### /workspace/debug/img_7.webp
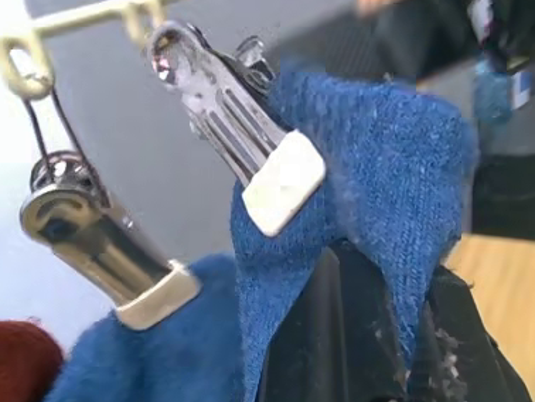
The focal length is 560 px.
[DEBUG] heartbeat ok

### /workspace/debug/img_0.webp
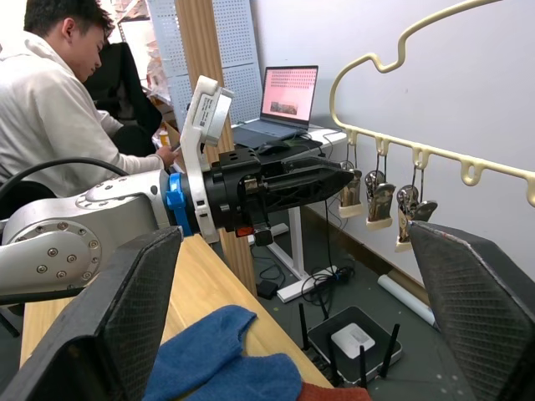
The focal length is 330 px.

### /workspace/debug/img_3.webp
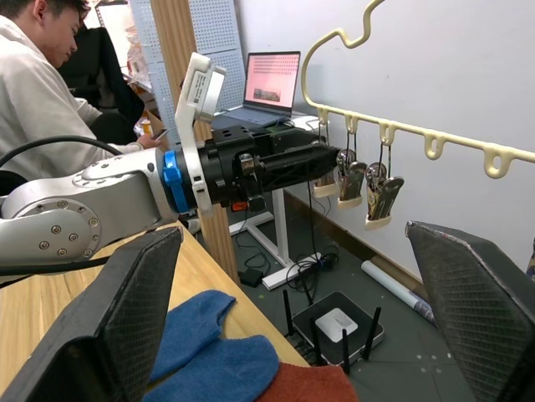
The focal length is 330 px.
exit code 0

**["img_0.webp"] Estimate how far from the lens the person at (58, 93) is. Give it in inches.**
32

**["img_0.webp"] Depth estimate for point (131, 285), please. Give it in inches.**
3

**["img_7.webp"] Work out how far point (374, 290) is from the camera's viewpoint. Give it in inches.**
3

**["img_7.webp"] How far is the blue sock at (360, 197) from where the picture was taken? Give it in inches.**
3

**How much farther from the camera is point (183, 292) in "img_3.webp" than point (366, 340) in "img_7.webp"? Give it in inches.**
16

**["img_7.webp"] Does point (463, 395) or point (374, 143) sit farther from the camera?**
point (374, 143)

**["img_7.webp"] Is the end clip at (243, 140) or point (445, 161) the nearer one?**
point (445, 161)

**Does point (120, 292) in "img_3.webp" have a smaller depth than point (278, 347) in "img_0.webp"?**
yes

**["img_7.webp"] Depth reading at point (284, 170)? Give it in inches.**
4

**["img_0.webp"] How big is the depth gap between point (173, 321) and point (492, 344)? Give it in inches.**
15

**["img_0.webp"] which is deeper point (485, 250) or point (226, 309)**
point (226, 309)

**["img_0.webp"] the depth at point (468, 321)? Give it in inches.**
3

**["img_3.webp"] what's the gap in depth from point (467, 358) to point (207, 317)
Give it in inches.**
13

